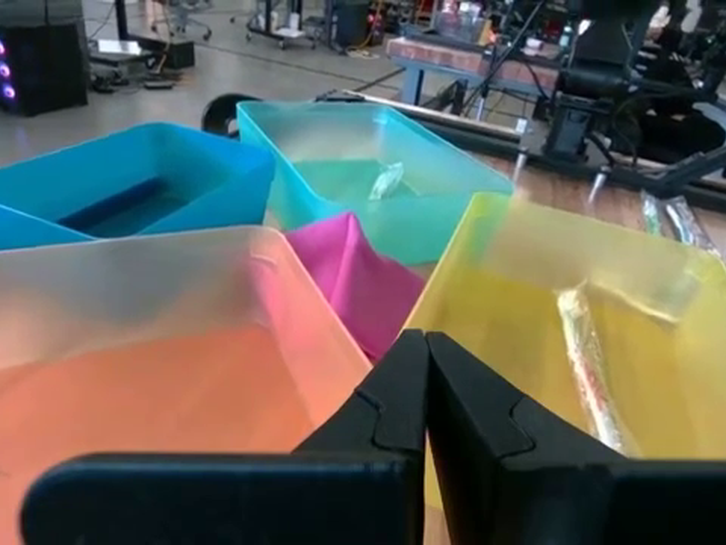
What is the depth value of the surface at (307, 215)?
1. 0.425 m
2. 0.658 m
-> 1. 0.425 m
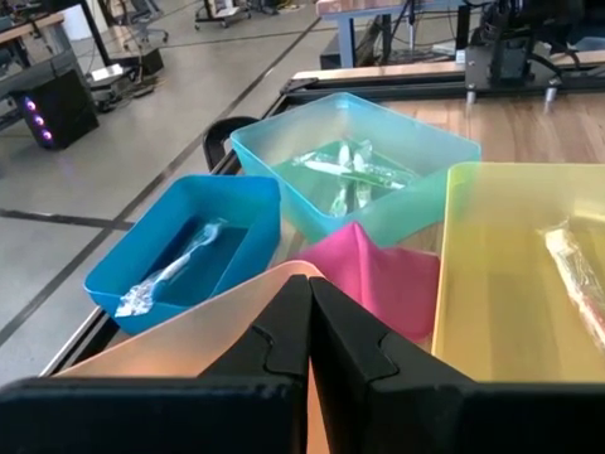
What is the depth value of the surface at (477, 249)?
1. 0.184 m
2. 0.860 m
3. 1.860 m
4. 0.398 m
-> 4. 0.398 m
